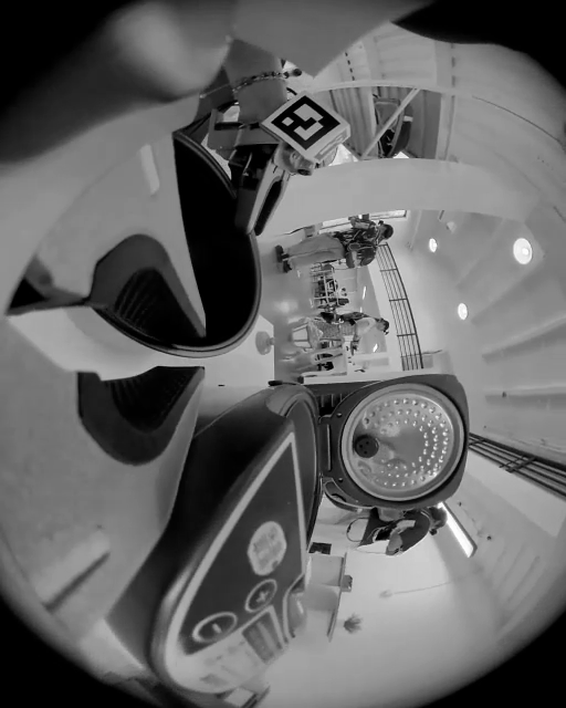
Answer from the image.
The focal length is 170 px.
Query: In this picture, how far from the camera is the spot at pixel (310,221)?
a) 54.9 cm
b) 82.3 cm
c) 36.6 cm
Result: b) 82.3 cm
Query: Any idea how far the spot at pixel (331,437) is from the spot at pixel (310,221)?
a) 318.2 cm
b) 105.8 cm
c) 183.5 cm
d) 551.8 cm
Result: b) 105.8 cm
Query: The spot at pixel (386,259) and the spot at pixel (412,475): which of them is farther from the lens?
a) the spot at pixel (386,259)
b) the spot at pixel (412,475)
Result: a) the spot at pixel (386,259)
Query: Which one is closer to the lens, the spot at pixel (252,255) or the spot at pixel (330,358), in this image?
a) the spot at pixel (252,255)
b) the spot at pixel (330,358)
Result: a) the spot at pixel (252,255)
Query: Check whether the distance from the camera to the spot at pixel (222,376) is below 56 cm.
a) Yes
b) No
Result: a) Yes
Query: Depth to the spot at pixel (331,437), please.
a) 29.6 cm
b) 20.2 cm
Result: a) 29.6 cm
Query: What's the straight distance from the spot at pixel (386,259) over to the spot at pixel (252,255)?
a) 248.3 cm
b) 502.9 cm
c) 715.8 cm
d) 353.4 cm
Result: c) 715.8 cm
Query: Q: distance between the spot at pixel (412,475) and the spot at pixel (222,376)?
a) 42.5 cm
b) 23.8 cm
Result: a) 42.5 cm
